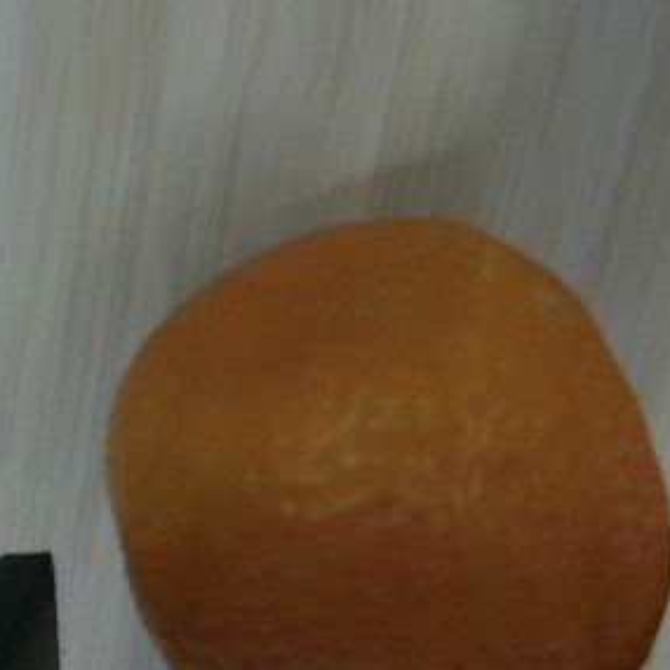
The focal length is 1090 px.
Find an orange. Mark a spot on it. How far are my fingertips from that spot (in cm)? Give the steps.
Where the fingertips would meet: pixel (370, 583), depth ~ 16.0 cm
Orange: pixel (393, 485), depth ~ 11.5 cm
Ahead = object depth - fingertip depth = 11.5 - 16.0 = -4.5 cm
Right of the fingertips ~ -0.1 cm
Down from the fingertips ~ -2.6 cm
Straight-line distance = sqrt(ahead**2 + right**2 + down**2) = sqrt((-4.5)**2 + (-0.1)**2 + (-2.6)**2) = 5.2 cm
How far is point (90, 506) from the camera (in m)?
0.194
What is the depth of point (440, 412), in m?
0.118
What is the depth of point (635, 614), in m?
0.126
